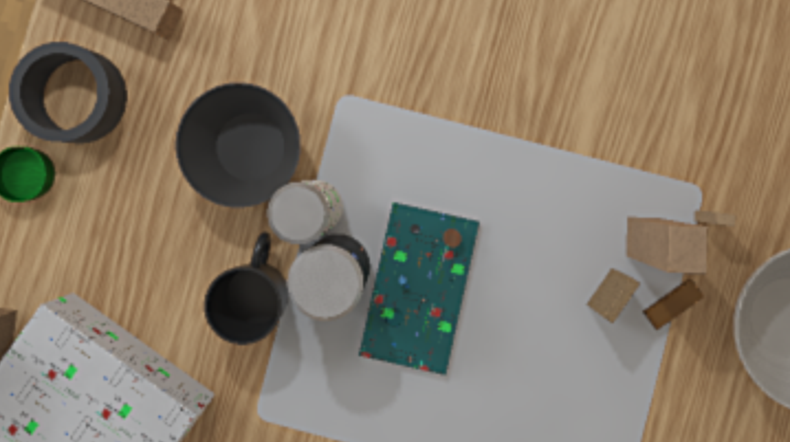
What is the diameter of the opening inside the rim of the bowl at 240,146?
approx. 12 cm
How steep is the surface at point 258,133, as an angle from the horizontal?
approx. 0°
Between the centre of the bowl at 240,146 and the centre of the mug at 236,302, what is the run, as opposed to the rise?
approx. 15 cm
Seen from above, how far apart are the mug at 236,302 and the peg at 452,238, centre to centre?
approx. 21 cm
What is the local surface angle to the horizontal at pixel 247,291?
approx. 0°
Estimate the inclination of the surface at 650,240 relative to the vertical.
approx. 0°
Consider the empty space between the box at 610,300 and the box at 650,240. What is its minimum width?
approx. 2 cm
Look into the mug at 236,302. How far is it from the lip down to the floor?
approx. 6 cm
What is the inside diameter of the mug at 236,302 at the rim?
approx. 7 cm
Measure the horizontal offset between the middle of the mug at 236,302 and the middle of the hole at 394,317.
approx. 14 cm
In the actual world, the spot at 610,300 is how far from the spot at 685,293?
approx. 10 cm
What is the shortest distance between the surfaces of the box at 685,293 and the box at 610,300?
approx. 4 cm
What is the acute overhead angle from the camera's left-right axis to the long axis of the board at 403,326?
approx. 77°
